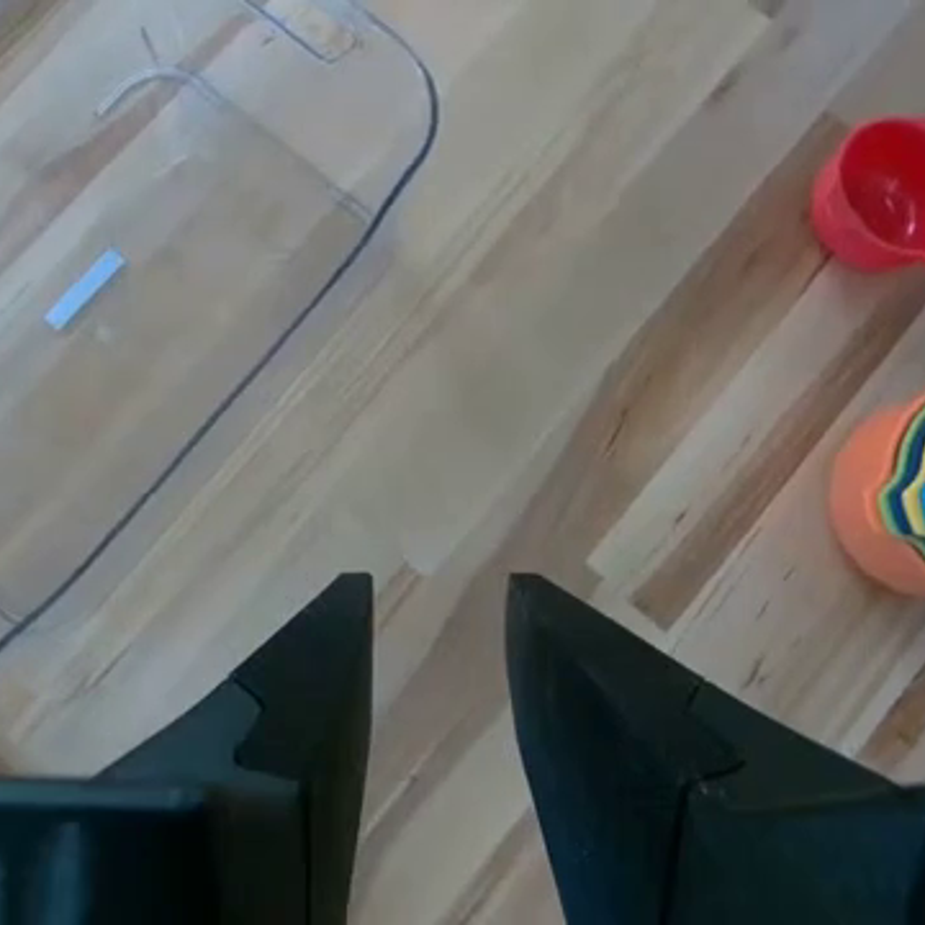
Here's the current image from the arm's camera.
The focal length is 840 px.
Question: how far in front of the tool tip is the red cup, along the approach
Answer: Approx. 0.278 m.

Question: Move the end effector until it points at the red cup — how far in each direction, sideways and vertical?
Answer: Right: 0.222 m / up: 0.051 m.

